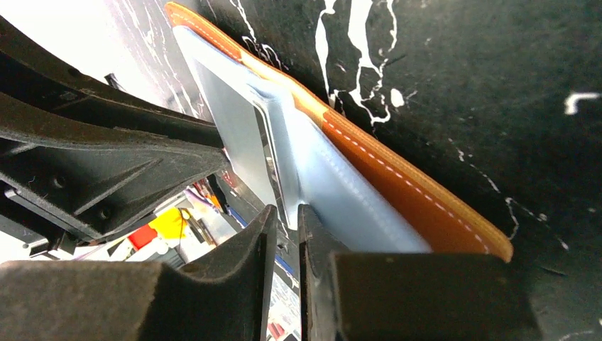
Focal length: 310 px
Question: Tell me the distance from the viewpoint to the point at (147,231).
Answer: 95.7 cm.

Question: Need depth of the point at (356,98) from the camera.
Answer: 8.8 cm.

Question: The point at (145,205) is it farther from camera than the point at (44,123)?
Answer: Yes.

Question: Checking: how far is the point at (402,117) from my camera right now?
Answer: 7.8 cm.

